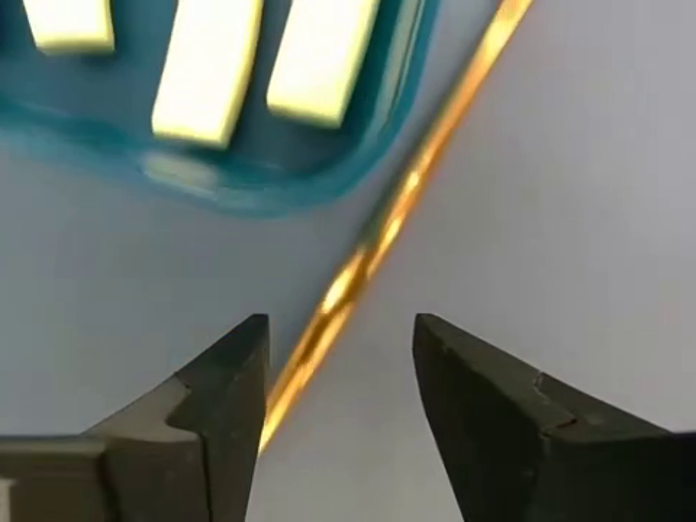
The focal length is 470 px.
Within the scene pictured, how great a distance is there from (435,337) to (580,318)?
0.059 m

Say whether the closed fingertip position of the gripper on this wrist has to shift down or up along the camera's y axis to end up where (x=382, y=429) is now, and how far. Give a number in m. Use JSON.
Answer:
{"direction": "down", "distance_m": 0.032}

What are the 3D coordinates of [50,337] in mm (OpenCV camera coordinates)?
(-93, 24, 140)

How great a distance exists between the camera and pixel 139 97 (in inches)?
5.05

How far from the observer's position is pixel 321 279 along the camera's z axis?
0.133 meters

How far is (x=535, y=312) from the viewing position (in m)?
0.134

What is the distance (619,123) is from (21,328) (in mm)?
183

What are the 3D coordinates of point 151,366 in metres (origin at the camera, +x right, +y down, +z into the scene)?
(-0.060, 0.032, 0.138)

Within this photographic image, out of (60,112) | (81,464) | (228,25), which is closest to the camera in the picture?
(81,464)

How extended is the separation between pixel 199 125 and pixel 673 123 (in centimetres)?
12.1

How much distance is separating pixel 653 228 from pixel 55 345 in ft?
0.574

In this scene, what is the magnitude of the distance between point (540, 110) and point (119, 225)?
0.122 meters

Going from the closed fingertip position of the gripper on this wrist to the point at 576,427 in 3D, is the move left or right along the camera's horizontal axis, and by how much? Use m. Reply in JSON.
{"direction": "right", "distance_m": 0.028}

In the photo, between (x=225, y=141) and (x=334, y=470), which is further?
(x=334, y=470)

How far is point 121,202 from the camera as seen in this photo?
0.134 metres

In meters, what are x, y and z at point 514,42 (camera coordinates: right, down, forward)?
(0.043, -0.057, 0.125)

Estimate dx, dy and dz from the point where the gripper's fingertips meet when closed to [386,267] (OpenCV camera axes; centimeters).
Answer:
(0.9, -1.6, 2.3)

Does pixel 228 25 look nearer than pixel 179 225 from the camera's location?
Yes

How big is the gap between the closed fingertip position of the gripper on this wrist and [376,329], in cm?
2.7

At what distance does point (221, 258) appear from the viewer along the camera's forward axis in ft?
0.439

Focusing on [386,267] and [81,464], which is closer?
[81,464]

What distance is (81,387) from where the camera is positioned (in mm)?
141

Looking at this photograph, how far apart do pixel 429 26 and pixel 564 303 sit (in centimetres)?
8.2

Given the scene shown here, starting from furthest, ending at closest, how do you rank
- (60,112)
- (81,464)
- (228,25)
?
(60,112)
(228,25)
(81,464)

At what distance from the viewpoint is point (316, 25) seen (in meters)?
0.109

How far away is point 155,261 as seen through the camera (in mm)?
135

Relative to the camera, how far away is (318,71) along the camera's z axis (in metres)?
0.109
